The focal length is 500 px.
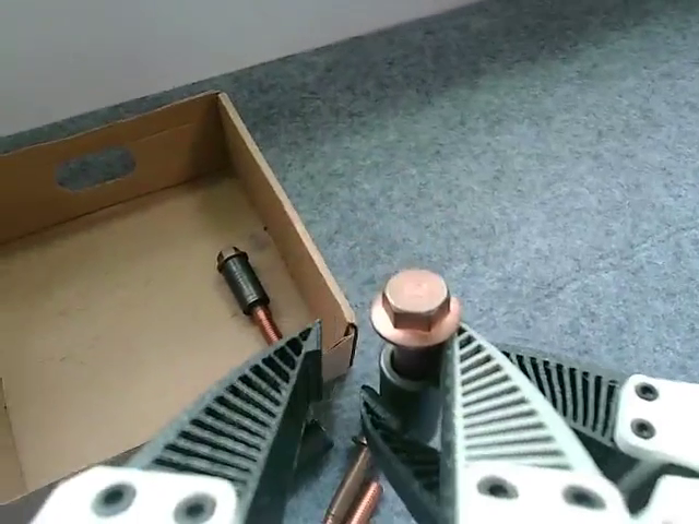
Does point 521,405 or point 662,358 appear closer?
point 521,405

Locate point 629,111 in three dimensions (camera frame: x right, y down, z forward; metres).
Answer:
(0.228, -0.114, 0.394)

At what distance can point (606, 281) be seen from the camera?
31.5 cm

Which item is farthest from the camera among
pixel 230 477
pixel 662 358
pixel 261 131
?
pixel 261 131

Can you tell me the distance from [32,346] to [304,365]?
22.0cm

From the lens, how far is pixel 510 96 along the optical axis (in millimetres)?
393

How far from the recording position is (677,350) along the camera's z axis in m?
0.29

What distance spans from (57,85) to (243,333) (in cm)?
23.8

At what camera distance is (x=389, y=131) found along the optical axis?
1.196 ft

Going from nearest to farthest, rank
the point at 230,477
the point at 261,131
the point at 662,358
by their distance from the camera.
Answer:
1. the point at 230,477
2. the point at 662,358
3. the point at 261,131

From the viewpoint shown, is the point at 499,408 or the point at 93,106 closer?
the point at 499,408

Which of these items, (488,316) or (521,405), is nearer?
(521,405)

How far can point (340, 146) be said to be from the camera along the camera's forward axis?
0.35m

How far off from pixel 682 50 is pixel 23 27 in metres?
0.53

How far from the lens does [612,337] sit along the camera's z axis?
29.5 cm

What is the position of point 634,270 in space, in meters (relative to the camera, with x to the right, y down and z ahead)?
(0.188, 0.009, 0.320)

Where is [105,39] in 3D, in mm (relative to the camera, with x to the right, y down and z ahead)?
(-168, -153, 353)

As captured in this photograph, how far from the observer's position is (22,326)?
0.885ft

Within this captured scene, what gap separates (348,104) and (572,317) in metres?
0.22

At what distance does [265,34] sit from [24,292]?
0.855 ft

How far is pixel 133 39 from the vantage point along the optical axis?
36.1 centimetres

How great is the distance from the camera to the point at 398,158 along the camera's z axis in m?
0.35

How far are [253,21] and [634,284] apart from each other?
332mm
